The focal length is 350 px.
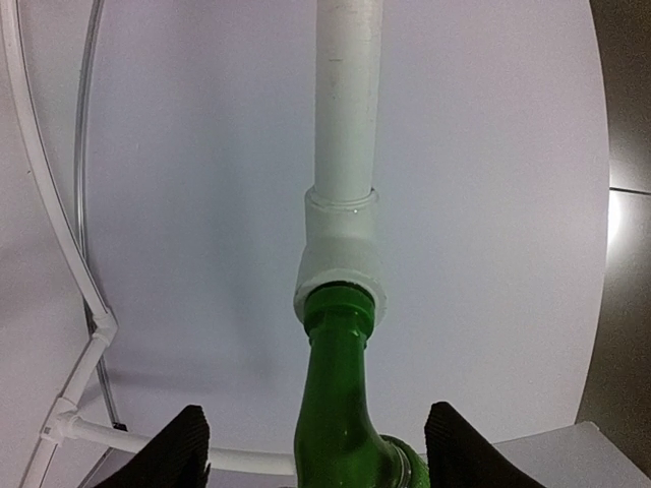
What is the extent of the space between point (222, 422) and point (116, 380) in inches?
8.19

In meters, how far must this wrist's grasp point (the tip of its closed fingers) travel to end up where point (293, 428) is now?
0.517

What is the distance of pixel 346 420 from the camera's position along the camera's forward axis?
3.56 inches

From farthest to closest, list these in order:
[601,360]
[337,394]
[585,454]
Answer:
1. [601,360]
2. [585,454]
3. [337,394]

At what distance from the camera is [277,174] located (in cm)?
48.2

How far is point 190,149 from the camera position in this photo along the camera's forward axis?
477mm

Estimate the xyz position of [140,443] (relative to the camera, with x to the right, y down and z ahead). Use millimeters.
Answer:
(-210, 236, 334)

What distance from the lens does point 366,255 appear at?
14.6cm

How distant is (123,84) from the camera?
459 mm

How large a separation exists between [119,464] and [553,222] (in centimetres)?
84.6

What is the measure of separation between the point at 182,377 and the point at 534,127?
2.319ft

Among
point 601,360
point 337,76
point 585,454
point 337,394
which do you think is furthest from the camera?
point 601,360

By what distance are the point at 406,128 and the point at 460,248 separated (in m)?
0.193

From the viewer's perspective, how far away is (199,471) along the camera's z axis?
0.247 ft

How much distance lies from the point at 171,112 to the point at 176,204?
141 millimetres

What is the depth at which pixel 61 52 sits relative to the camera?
0.356 metres

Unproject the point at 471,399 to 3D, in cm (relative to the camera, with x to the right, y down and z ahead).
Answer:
(26.4, 26.6, 52.6)

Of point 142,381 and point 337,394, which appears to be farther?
point 142,381

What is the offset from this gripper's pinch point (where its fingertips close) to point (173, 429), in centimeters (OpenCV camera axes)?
(-3.8, -0.5, -2.0)

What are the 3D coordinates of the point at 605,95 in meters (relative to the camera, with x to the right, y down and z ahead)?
(0.535, -0.279, 0.458)

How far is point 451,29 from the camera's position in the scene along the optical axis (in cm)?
45.1

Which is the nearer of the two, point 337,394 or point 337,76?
point 337,394

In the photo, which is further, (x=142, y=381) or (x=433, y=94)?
(x=142, y=381)

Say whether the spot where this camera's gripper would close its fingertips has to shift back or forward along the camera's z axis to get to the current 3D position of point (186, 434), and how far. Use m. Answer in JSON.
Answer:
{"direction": "back", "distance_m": 0.020}

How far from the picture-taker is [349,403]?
9.5 cm

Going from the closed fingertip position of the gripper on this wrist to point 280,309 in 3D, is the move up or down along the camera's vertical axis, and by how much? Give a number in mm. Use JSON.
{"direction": "down", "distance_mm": 44}

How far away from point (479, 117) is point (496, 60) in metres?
0.109
